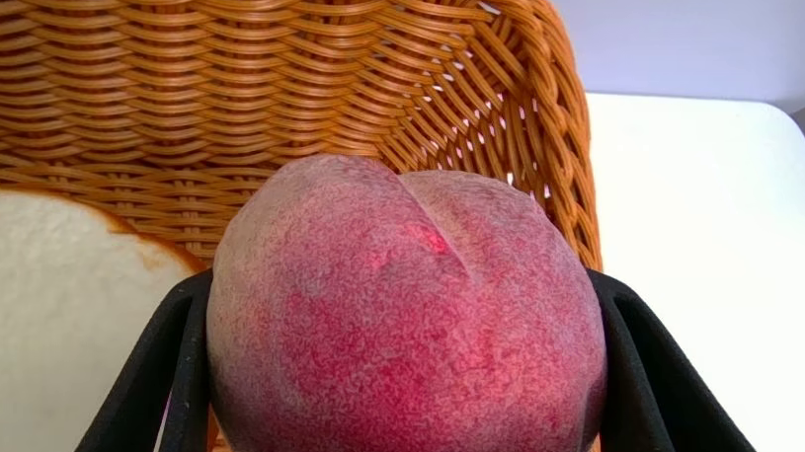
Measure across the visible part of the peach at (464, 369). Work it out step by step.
Actual size: about 6.2 cm
Edge pixels: (207, 333), (604, 390)
Size in the image = sqrt((604 - 207)^2 + (390 - 333)^2) = 401 px
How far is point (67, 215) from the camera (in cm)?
20.7
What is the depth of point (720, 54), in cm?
27.9
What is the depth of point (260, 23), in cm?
18.6
